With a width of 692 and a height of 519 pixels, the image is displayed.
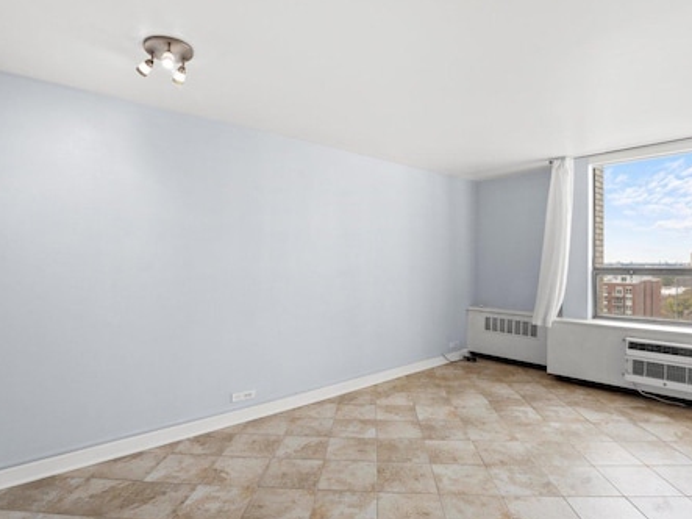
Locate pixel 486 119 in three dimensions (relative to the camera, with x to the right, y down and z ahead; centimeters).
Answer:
(118, -117, 313)

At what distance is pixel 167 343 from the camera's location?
9.74 feet

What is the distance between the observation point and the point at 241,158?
3.34 m

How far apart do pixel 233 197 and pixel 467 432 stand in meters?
2.79

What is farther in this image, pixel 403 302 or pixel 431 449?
pixel 403 302

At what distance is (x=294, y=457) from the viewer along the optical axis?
2703 mm

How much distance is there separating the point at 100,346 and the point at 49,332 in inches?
12.2

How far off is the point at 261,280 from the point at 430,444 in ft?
6.44

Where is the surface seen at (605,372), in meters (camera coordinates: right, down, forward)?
(2.80, 1.22, 3.97)

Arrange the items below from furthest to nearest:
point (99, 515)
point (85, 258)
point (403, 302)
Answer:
1. point (403, 302)
2. point (85, 258)
3. point (99, 515)

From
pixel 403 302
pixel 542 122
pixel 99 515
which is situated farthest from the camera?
pixel 403 302

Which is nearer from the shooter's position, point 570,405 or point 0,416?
point 0,416

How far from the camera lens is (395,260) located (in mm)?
4572

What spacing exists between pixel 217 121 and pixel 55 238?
148 centimetres

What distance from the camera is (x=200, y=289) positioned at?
10.3ft

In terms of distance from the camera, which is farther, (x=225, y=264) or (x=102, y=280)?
(x=225, y=264)

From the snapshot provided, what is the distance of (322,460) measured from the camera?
8.71 ft

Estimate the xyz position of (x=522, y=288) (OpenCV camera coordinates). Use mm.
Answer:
(2407, 395, 5045)

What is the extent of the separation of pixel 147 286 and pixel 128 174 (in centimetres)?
84

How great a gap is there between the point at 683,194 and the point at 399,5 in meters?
3.81

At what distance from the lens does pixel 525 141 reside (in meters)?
3.70

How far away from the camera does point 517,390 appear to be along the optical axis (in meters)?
4.06

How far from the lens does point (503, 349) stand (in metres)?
5.05
